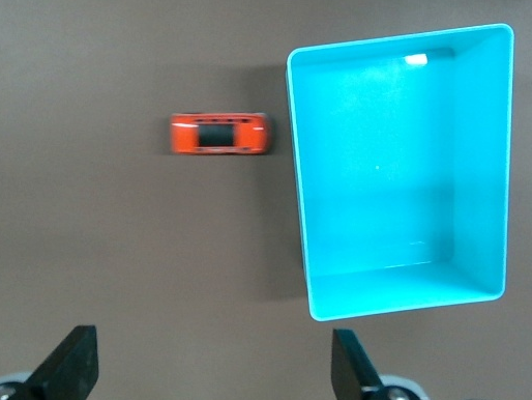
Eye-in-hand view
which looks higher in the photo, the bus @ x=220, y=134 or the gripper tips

In the photo, the bus @ x=220, y=134 appears higher than the gripper tips.

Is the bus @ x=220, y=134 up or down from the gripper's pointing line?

Go up.

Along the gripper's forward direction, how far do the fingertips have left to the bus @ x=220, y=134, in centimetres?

33.6 centimetres in the pointing direction.

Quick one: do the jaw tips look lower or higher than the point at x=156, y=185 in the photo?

The jaw tips are lower in the photo.

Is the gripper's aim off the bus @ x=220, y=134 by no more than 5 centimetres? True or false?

false

